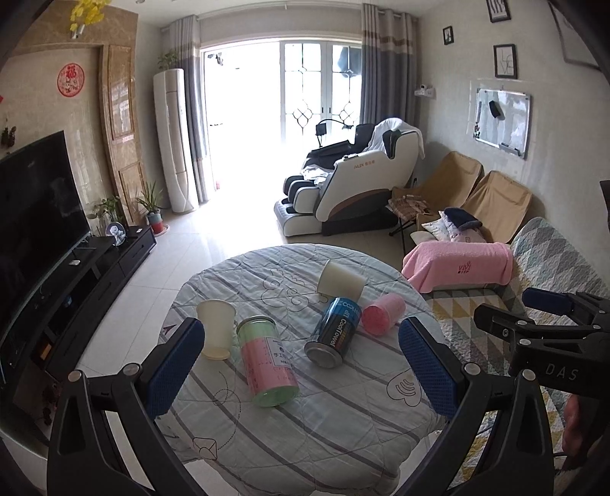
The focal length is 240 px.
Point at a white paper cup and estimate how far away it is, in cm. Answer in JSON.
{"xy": [217, 314], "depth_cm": 36.5}
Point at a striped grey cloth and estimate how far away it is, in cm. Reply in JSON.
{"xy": [344, 438], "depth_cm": 24.4}
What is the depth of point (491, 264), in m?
0.854
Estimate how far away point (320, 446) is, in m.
0.234
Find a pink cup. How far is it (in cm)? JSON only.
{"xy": [380, 316], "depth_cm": 38.1}
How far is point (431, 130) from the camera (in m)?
2.002
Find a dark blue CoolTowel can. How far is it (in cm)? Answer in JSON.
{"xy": [333, 333], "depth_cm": 33.8}
